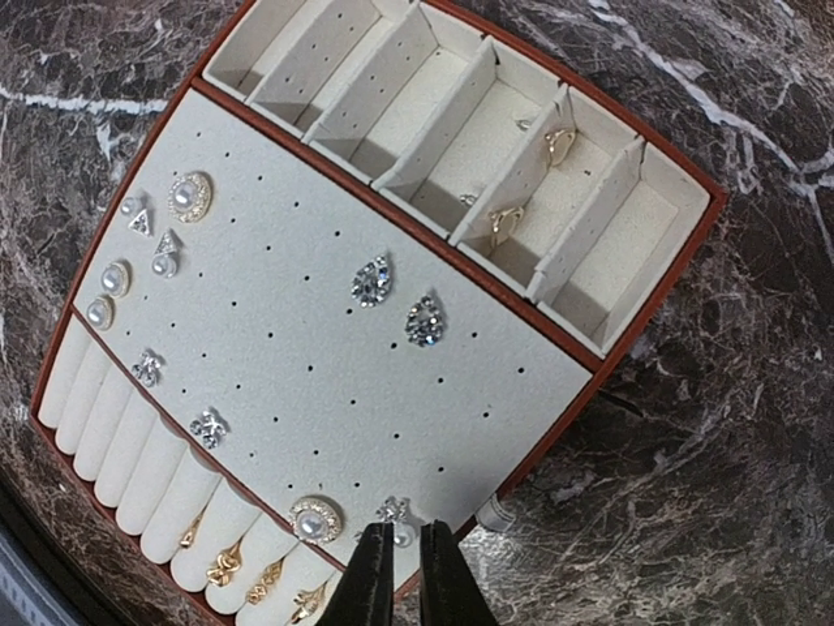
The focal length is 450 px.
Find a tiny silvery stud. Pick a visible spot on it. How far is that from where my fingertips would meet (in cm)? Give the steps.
Where the fingertips would meet: pixel (406, 540), depth: about 9.4 cm
Tiny silvery stud: pixel (372, 281), depth: about 11.1 cm
Ahead = object depth - fingertip depth = 11.1 - 9.4 = 1.7 cm
Right of the fingertips: about -0.9 cm
Down from the fingertips: about -6.0 cm
Straight-line distance = sqrt(ahead^2 + right^2 + down^2) = sqrt(1.7^2 + (-0.9)^2 + (-6.0)^2) = 6.3 cm
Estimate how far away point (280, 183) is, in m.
0.115
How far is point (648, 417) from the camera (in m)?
0.123
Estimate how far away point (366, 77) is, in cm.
11.3
